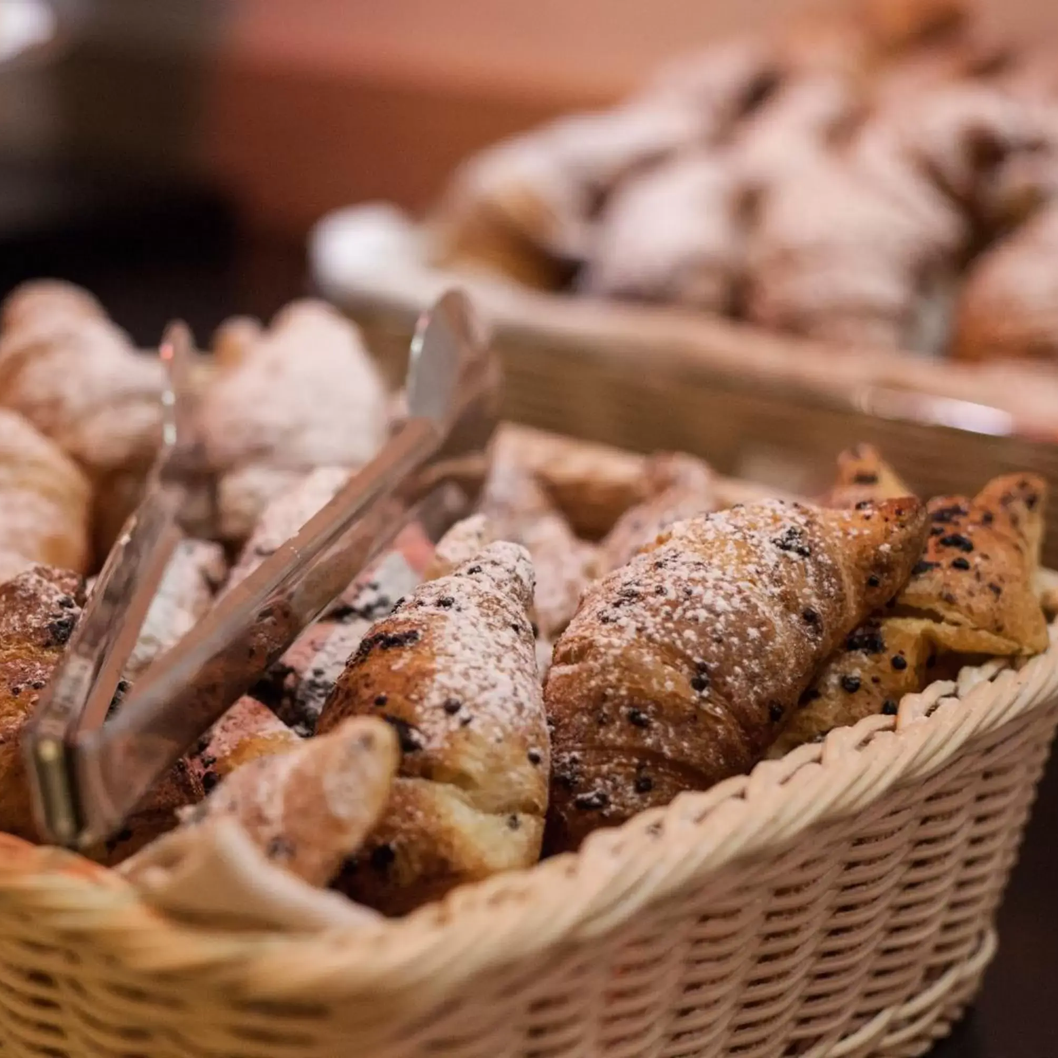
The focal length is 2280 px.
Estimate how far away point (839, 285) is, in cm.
95.1
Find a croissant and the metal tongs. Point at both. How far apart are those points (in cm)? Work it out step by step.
Croissant: at (709, 650), depth: about 58.6 cm
Metal tongs: at (265, 600), depth: about 58.5 cm
Offset across the image: about 11.5 cm
Depth offset = 58.6 - 58.5 = 0.1 cm
Straight-line distance = sqrt(offset across the image^2 + depth offset^2) = sqrt(11.5^2 + 0.1^2) = 11.5 cm
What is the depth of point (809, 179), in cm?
99.9
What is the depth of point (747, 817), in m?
0.541
